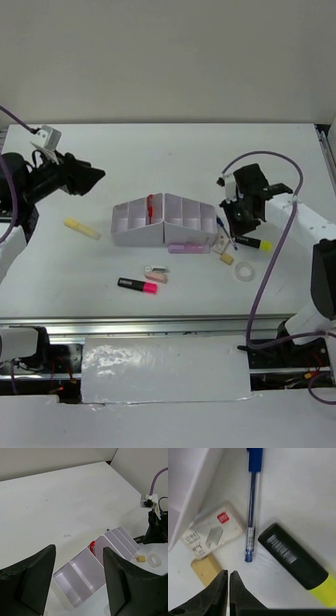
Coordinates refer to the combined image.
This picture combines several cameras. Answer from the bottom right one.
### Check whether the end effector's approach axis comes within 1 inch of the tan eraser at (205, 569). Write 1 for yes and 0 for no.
0

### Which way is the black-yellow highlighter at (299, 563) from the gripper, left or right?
right

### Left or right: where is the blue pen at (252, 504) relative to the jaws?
right

